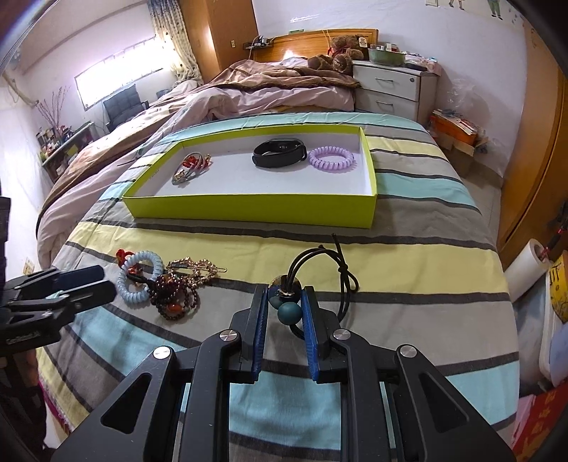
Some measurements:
the spot at pixel column 327, row 185 depth estimate:
214 mm
the spot at pixel column 146, row 136 z distance from camera:
717 mm
farther one between the spot at pixel column 112, row 285 and the spot at pixel column 322, row 344:
the spot at pixel column 112, row 285
est. distance the spot at pixel column 420, row 170 to the spot at pixel column 238, row 306:
245 mm
the spot at pixel column 266, row 103 distance from lens:
825 mm
line length the spot at pixel column 266, row 103 to the spot at pixel column 322, row 344:
986 mm
